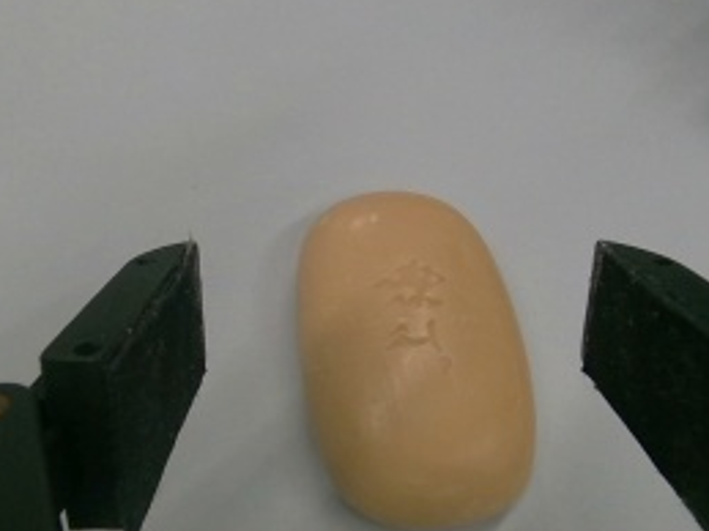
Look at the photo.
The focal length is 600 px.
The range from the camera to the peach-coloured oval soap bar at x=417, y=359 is 14.3 cm.
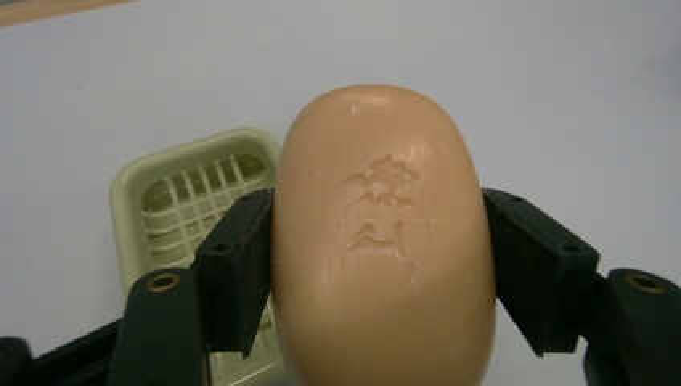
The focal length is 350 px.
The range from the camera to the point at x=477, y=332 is 7.5 cm.
